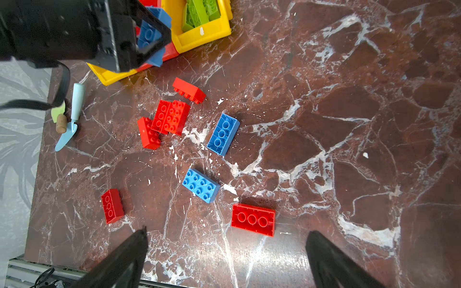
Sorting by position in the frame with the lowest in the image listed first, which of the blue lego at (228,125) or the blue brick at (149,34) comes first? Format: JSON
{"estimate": "the blue lego"}
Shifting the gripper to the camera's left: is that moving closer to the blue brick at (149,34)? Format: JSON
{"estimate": "yes"}
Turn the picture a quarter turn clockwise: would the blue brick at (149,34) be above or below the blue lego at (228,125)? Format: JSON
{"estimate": "above"}
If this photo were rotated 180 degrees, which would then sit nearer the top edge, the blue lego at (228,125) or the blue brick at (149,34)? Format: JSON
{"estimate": "the blue lego"}
